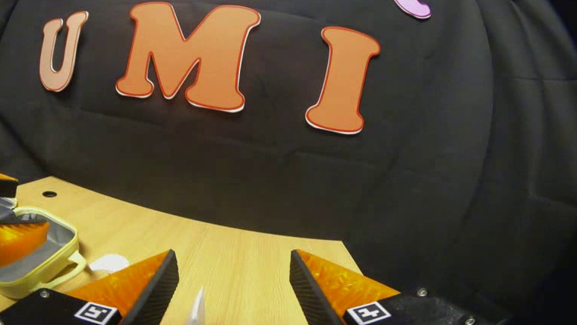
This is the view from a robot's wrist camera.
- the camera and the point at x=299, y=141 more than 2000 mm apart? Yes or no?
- No.
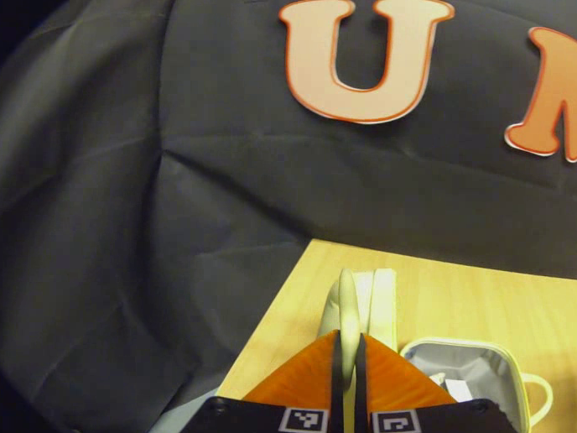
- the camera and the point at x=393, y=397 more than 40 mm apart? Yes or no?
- Yes.
